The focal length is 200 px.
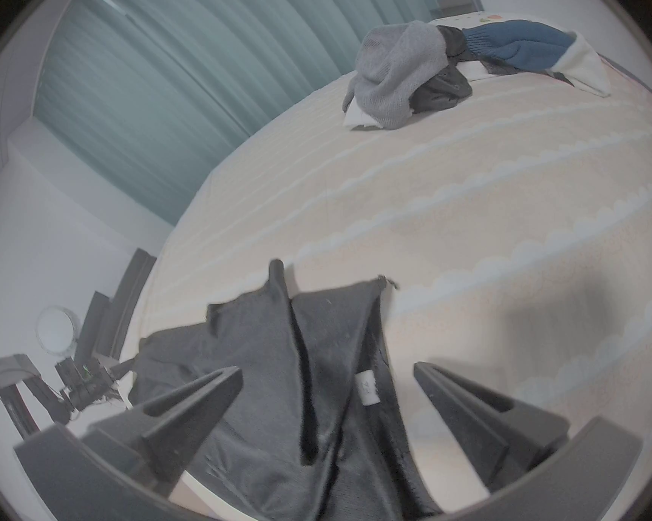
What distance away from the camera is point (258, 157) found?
581 millimetres

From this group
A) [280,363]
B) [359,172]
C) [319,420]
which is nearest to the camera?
[319,420]

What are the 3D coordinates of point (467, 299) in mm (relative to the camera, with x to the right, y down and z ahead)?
(87, 23, 103)

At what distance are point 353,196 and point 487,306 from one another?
0.163 m

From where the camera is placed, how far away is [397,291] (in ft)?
0.430

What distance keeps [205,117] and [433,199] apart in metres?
1.809

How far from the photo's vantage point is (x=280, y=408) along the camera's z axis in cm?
11.9

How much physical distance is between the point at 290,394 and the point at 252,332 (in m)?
0.080

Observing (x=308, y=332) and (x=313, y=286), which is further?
(x=313, y=286)

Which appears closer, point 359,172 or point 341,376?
point 341,376

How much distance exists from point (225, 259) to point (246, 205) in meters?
0.134

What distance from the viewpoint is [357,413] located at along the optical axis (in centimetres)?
9.6

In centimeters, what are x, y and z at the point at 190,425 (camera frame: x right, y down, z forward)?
(-4.7, 5.7, 4.5)

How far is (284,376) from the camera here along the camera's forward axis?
0.129 m

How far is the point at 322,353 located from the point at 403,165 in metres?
0.199

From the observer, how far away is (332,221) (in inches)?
8.04

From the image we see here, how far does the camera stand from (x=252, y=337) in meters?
0.177

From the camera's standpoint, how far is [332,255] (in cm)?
17.9

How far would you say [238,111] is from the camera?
1179 mm

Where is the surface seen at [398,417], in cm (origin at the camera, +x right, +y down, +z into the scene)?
(4.2, 8.8, 8.7)

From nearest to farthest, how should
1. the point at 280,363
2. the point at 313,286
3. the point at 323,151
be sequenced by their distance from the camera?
the point at 280,363
the point at 313,286
the point at 323,151

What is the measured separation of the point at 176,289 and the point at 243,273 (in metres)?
0.305

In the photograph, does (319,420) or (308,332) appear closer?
(319,420)
